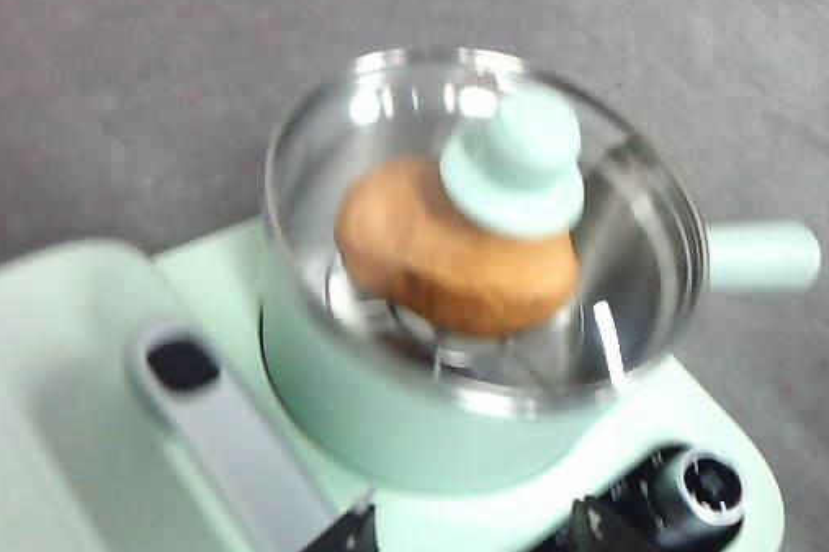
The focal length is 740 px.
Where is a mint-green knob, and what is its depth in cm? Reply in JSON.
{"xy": [509, 172], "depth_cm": 23.1}
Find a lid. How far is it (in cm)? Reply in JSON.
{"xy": [481, 229], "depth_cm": 26.1}
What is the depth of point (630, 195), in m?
0.31
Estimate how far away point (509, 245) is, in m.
0.26
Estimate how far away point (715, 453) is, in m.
0.32
